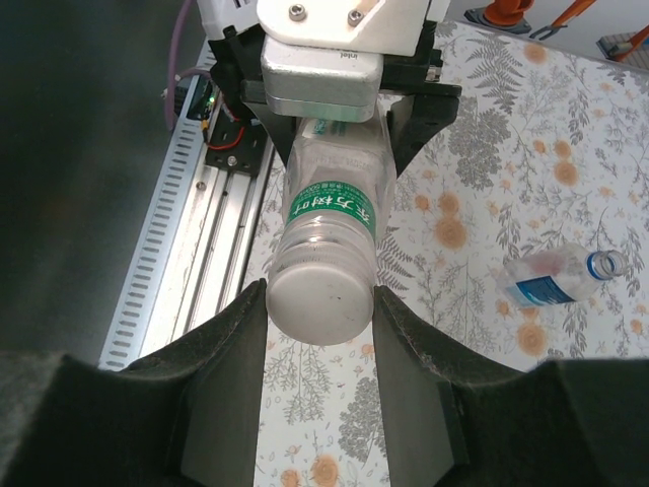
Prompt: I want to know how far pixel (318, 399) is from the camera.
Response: 0.460 m.

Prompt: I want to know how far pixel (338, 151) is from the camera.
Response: 0.192 m.

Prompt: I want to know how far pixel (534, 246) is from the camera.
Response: 0.557 m.

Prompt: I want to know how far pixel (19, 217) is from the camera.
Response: 0.464 m.

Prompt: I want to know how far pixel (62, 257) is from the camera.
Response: 0.460 m.

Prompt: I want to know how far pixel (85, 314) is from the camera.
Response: 0.447 m.

